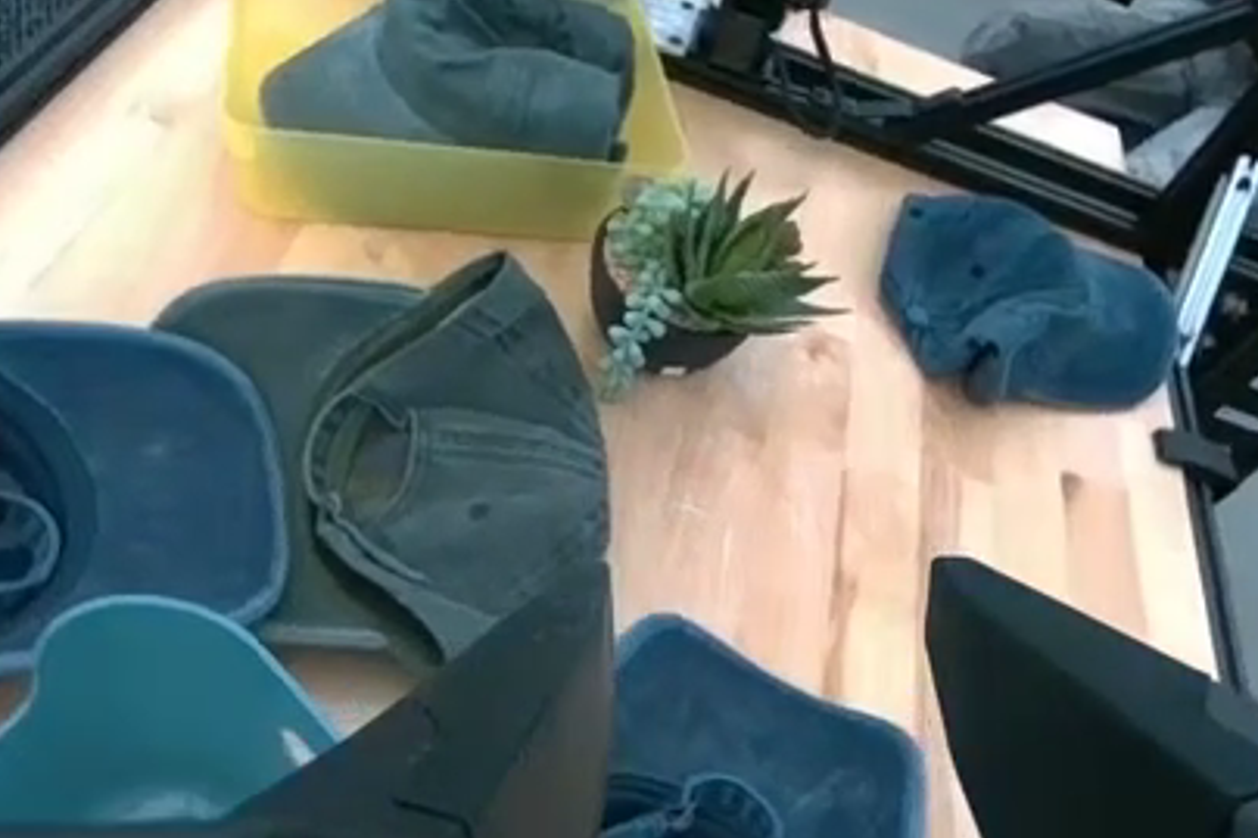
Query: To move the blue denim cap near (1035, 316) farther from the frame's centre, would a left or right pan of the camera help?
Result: left
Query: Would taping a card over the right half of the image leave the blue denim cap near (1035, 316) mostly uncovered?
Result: no
